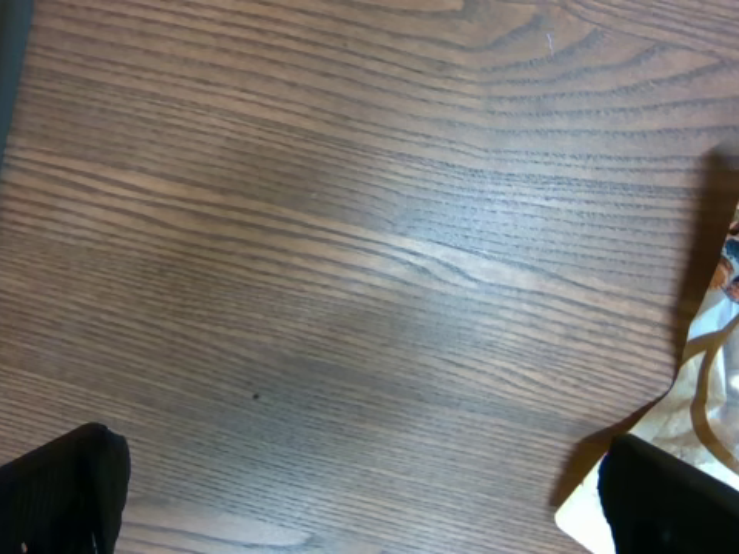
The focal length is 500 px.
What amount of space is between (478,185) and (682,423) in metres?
0.160

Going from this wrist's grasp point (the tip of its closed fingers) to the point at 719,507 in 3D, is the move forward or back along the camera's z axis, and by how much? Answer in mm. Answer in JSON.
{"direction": "back", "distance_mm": 28}

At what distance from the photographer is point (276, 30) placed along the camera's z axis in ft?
0.803

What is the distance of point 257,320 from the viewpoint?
0.253 m

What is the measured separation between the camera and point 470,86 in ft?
0.813

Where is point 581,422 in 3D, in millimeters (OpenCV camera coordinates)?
(109, 75, 259)

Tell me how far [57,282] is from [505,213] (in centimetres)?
23.0

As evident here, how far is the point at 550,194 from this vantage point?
251 mm

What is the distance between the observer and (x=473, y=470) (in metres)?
0.259

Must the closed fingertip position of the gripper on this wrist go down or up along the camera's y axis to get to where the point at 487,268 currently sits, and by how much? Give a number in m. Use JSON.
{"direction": "up", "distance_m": 0.038}

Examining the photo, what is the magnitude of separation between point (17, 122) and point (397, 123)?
191mm

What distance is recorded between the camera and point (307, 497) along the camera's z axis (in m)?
0.259

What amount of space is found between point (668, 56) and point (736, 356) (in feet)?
0.488

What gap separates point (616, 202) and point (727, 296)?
6.5 centimetres

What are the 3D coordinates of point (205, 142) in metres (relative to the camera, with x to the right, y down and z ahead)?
(-0.082, -0.067, 0.247)

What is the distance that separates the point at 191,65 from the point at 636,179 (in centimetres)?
22.9

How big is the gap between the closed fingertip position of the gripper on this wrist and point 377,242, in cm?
16.5

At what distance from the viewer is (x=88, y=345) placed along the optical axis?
253 millimetres

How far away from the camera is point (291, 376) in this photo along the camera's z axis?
0.255 m

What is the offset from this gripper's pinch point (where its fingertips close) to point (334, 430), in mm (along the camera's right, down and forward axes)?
(-15, 45, 162)

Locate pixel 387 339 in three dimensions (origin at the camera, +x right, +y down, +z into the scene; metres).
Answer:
(0.009, 0.032, 0.255)

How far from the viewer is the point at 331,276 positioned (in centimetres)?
25.2
